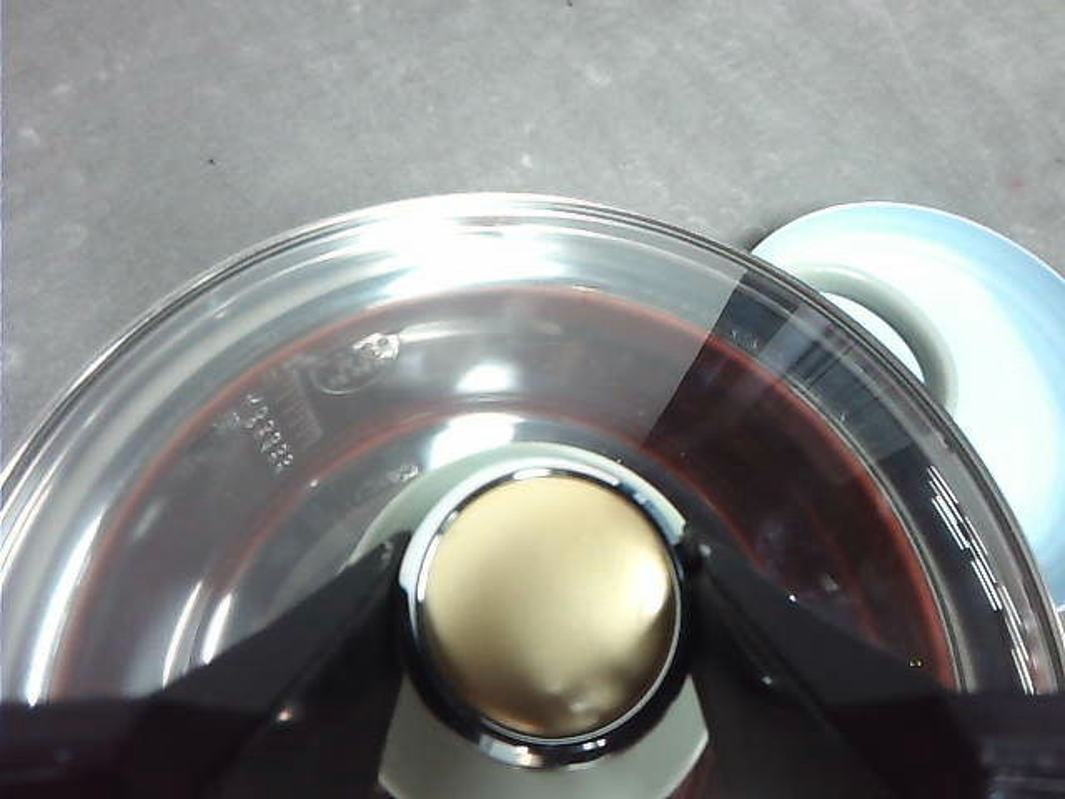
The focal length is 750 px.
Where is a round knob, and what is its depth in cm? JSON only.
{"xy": [549, 608], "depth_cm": 10.3}
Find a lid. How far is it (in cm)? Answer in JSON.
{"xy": [393, 350], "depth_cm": 21.4}
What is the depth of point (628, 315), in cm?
21.7
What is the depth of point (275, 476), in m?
0.212
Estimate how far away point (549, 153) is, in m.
0.400
